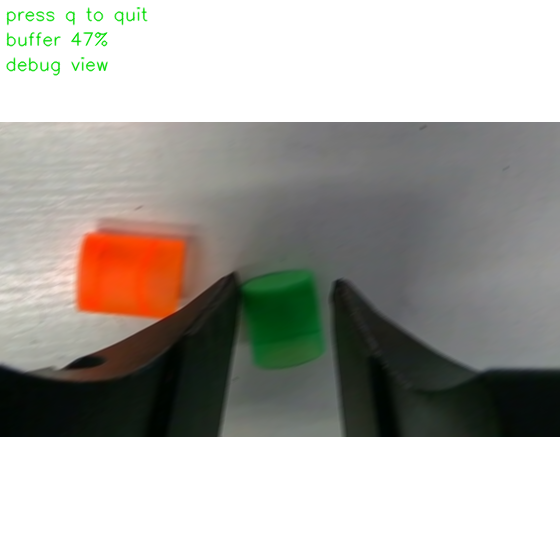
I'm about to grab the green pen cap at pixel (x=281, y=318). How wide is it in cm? 3 centimetres.
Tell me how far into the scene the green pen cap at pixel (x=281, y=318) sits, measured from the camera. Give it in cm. 15 centimetres.
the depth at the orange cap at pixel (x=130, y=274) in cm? 13 centimetres.
